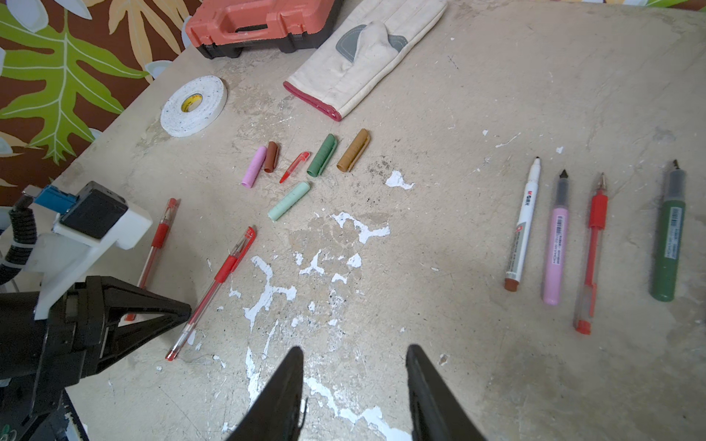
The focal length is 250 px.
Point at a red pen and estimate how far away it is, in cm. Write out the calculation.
Pixel: (599, 203)
Opposite edges: (581, 333), (604, 175)
Apparent span = sqrt((604 - 581)^2 + (333 - 175)^2) = 160 px
Real span ≈ 13.4 cm
Depth = focal length * real span / apparent span = 250 * 13.4 / 160 = 20.9 cm
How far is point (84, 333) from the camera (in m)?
0.18
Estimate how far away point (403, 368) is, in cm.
20.7
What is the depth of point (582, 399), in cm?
17.5
